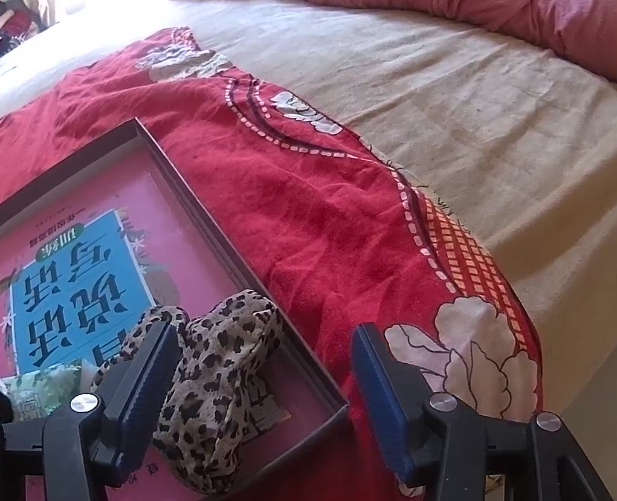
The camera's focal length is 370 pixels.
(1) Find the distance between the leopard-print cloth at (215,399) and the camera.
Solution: 0.125 m.
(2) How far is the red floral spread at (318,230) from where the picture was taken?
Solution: 0.227 m.
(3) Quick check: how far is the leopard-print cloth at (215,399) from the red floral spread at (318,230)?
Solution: 0.128 m.
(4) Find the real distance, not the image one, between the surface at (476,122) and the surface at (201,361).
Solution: 0.269 m.
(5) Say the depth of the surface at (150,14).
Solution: 0.723 m.
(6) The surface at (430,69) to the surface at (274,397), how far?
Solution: 0.329 m.
